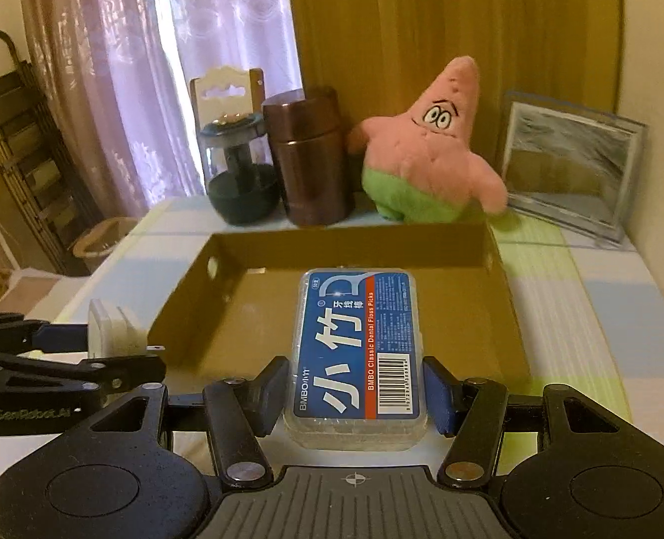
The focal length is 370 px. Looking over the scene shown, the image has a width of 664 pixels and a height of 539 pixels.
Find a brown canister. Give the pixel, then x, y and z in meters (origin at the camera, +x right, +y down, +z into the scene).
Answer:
[309,155], at (-0.032, -0.156, 0.492)

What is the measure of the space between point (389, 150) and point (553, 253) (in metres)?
0.252

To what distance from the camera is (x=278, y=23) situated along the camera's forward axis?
1197 mm

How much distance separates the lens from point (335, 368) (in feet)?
0.421

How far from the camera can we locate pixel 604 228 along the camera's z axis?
40.9 cm

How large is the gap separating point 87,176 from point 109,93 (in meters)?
0.600

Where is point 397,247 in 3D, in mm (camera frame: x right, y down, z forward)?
(76, -25, 425)

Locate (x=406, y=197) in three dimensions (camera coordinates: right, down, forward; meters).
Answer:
(0.095, -0.092, 0.464)

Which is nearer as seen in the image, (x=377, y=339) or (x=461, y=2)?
(x=377, y=339)

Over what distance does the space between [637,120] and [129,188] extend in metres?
2.099

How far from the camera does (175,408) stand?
0.278 ft

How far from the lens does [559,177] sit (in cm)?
44.1

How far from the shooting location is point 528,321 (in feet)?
1.138

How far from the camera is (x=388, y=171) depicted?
18.38 inches

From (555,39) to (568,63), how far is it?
0.042 meters

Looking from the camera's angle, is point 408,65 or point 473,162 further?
point 408,65

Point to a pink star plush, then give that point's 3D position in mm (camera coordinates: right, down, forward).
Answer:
[431,150], at (121, -148, 433)

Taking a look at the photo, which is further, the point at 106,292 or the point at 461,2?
the point at 106,292

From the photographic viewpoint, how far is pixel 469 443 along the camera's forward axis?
0.210 ft

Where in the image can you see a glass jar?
[241,174]
